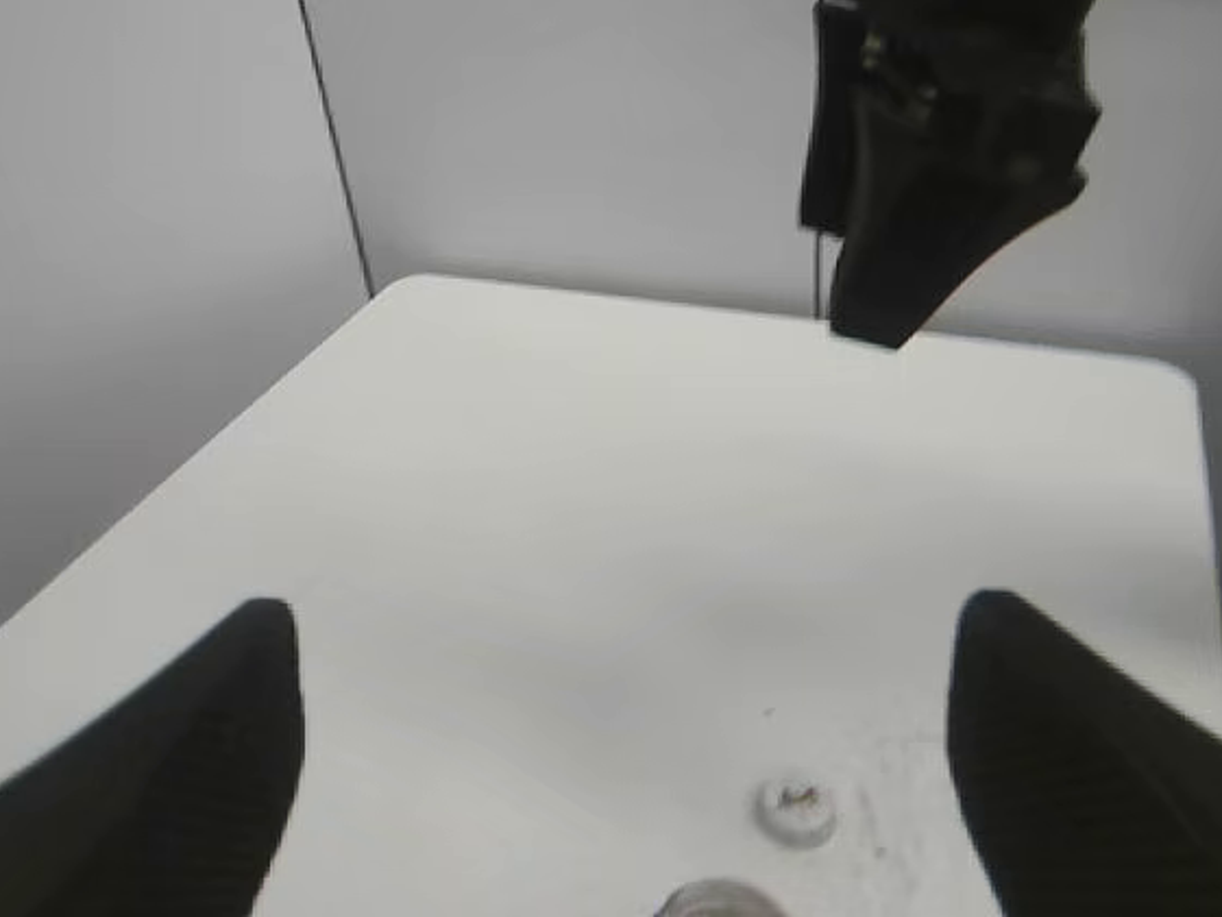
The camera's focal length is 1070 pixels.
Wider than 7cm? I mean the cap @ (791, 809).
No.
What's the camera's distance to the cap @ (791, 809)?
The camera is 0.44m from the cap @ (791, 809).
